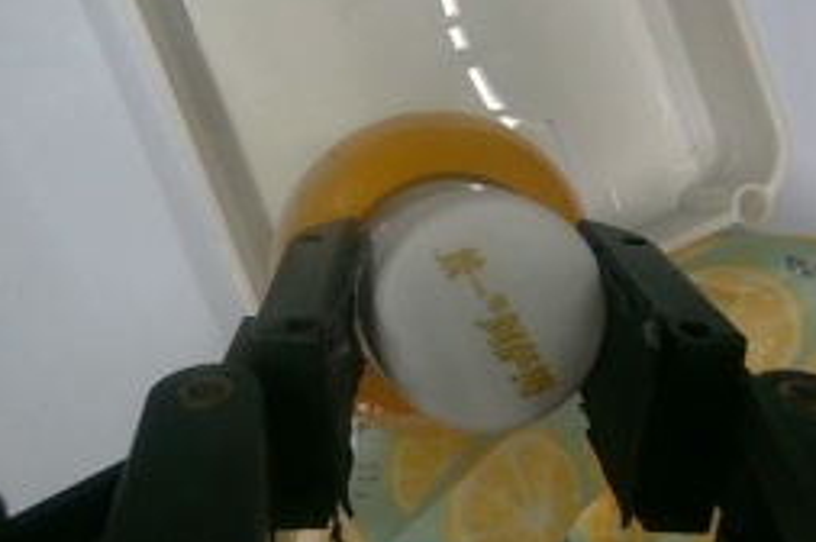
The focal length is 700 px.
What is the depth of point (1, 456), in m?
0.260
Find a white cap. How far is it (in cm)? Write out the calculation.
Location: (485, 304)
Opposite edges: (485, 185), (485, 430)
Size in the image = 430 − 185 = 245 px
True size ≈ 3.2 cm
Distance = focal length × true size ÷ size in the image = 700 × 3.2 ÷ 245 = 9.1 cm
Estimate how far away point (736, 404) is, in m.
0.076
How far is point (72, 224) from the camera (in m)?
0.260
